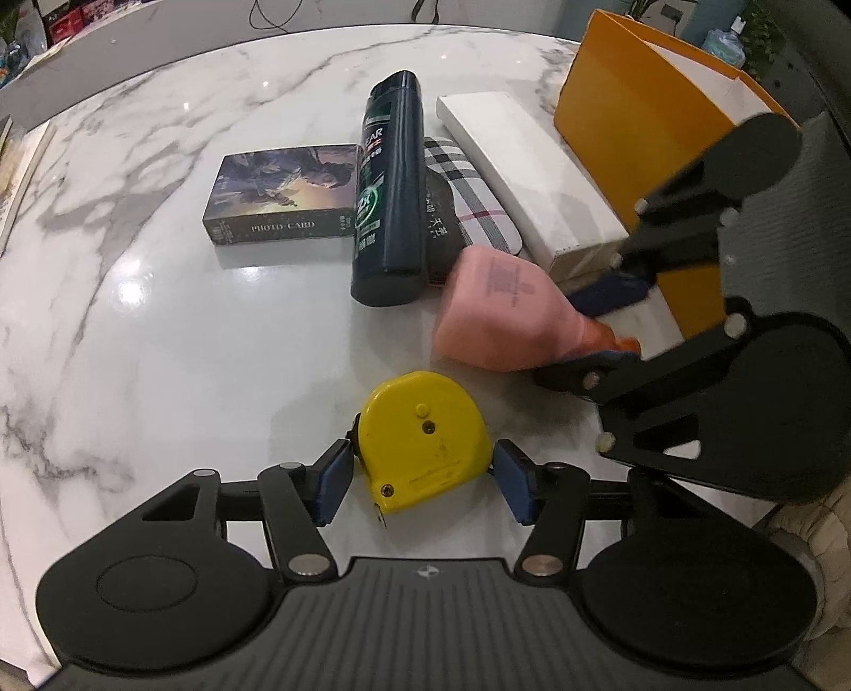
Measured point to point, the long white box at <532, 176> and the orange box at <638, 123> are 3.4in apart.
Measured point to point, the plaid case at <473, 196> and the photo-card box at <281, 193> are 4.0in apart.
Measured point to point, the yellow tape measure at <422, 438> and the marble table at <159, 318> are 6.0in apart.
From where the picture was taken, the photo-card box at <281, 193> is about 7.3in away.
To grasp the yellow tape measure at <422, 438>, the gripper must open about 1.9in.
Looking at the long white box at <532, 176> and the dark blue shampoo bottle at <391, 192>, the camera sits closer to the dark blue shampoo bottle.
